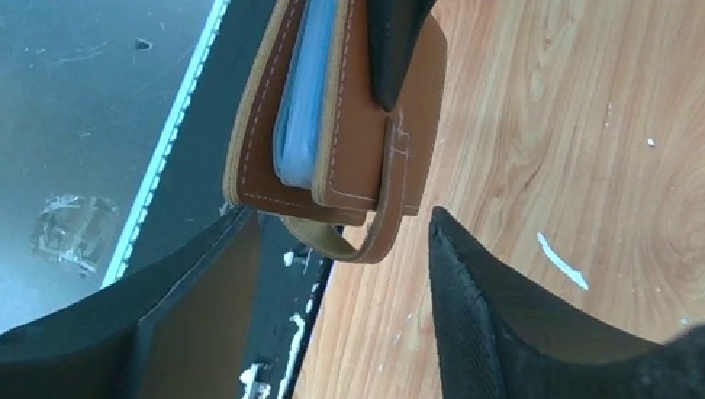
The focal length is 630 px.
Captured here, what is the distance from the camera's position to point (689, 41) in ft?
0.998

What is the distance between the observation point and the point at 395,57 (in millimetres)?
160

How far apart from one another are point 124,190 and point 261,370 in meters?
0.141

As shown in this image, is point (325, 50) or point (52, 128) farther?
point (52, 128)

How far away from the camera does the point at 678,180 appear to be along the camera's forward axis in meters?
0.290

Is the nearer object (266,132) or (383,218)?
(266,132)

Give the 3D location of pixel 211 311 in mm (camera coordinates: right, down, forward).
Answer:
(-22, 17, 101)

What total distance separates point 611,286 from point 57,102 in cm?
36.0

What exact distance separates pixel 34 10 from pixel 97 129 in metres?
0.129

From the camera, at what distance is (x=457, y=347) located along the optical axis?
3.65 inches

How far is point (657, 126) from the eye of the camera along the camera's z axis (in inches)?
11.77

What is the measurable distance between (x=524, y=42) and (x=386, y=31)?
0.203 metres

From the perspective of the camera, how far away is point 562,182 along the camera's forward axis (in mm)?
307

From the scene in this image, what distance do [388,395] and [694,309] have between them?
0.144 meters

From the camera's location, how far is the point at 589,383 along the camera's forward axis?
44 millimetres

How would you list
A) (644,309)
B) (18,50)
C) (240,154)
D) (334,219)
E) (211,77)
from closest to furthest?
1. (240,154)
2. (334,219)
3. (644,309)
4. (211,77)
5. (18,50)

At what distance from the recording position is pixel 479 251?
4.49 inches

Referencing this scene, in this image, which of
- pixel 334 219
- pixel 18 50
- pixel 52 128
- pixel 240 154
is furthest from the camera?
pixel 18 50

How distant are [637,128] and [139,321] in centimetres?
28.1

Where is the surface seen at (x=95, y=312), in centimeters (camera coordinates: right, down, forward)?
(-3.5, 1.5, 8.6)

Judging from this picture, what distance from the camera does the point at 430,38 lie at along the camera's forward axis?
195 mm

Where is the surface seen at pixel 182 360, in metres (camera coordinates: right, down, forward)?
(-0.023, 0.021, 0.087)

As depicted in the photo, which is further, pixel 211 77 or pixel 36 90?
pixel 36 90
